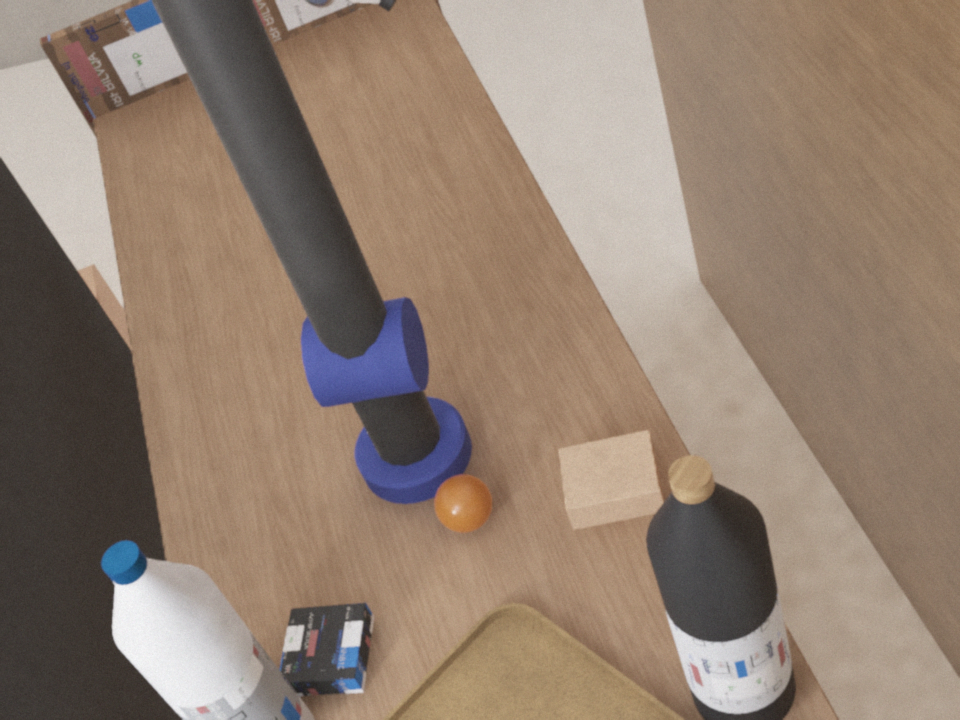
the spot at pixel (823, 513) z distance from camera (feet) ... 7.4
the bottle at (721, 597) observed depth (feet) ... 3.2
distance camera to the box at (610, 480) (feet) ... 4.3
